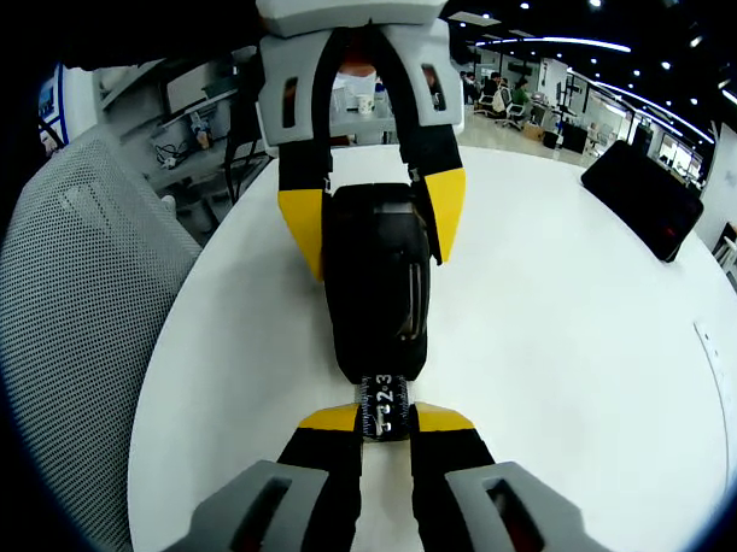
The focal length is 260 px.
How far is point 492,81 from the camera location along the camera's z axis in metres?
3.515

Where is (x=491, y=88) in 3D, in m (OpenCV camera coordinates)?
(2.342, -3.712, 3.572)

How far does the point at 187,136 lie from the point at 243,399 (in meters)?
1.412

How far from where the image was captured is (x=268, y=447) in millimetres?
108

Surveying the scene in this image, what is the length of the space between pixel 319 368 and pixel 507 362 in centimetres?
11.5

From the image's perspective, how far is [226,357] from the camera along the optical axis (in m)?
0.149

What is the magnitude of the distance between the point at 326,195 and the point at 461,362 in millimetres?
118

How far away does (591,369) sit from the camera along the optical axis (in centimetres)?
11.7

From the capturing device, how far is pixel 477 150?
0.413 meters

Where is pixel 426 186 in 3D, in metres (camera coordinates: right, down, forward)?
(0.027, -0.042, 0.112)

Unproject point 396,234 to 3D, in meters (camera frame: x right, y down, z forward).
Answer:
(0.011, -0.016, 0.100)

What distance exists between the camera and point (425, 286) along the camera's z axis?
10.5cm

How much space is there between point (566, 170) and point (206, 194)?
1507mm

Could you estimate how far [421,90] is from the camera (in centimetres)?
9.3

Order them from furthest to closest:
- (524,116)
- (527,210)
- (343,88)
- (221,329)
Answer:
(524,116)
(343,88)
(527,210)
(221,329)

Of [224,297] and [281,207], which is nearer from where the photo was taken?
[281,207]

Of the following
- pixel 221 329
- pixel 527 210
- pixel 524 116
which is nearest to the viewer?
pixel 221 329

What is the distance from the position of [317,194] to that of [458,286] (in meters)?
0.123

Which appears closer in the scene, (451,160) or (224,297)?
(451,160)

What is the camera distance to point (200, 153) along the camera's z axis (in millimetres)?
948

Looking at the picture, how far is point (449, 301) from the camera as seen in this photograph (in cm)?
17.1

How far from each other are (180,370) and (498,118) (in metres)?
5.327

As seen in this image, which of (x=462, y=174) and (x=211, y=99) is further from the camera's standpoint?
(x=211, y=99)
